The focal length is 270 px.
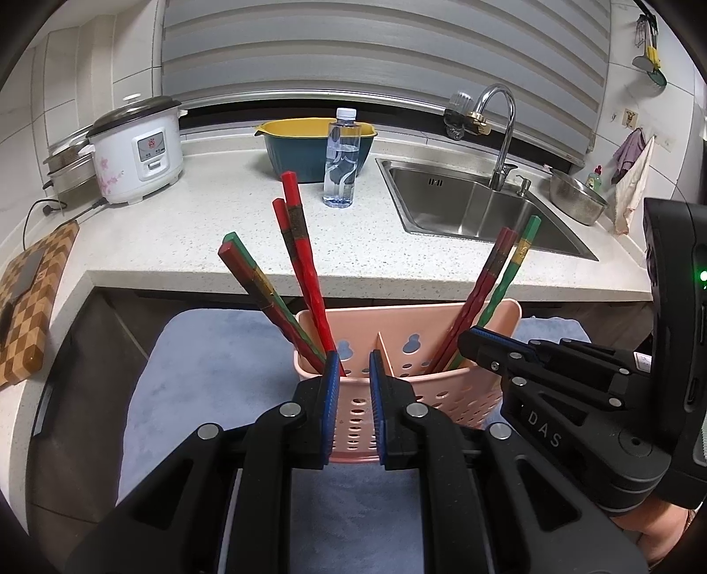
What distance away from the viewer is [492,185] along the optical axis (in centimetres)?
74.2

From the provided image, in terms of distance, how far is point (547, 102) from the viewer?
64.1cm

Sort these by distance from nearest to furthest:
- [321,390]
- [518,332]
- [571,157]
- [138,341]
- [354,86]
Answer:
1. [321,390]
2. [518,332]
3. [138,341]
4. [354,86]
5. [571,157]

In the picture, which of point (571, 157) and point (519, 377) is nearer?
point (519, 377)

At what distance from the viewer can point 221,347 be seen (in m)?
0.30

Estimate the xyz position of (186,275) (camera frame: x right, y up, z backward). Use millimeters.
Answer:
(-230, 16, -324)

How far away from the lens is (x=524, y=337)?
0.36 meters

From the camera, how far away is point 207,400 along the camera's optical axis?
0.826ft

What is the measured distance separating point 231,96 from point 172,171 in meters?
0.35

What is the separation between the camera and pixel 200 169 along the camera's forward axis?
0.60m

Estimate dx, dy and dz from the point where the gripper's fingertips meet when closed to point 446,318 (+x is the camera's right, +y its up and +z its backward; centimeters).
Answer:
(7.4, 1.0, -7.8)

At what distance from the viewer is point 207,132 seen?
26.75 inches

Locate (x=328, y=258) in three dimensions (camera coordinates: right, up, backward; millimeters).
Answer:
(-34, 38, -366)

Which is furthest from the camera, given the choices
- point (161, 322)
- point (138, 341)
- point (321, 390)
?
point (138, 341)

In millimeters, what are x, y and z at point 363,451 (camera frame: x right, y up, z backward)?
(9, -143, -205)

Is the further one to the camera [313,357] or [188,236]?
[188,236]

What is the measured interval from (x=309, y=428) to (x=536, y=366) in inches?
4.26

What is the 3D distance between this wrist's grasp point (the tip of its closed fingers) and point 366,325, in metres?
0.07

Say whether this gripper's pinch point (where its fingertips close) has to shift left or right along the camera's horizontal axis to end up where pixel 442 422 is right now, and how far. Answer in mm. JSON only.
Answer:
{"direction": "right", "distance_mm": 26}

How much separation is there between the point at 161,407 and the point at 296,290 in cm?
23.3

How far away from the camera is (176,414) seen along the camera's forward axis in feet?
0.76

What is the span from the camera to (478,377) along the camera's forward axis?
153 millimetres

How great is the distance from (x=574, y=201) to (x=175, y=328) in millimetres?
1107

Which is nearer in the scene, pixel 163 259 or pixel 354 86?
pixel 163 259

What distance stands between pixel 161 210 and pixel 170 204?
2.7 cm

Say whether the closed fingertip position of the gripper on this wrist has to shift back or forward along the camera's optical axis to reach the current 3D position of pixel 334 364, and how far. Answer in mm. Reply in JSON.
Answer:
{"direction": "back", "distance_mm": 20}

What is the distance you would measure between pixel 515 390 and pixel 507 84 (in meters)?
1.01
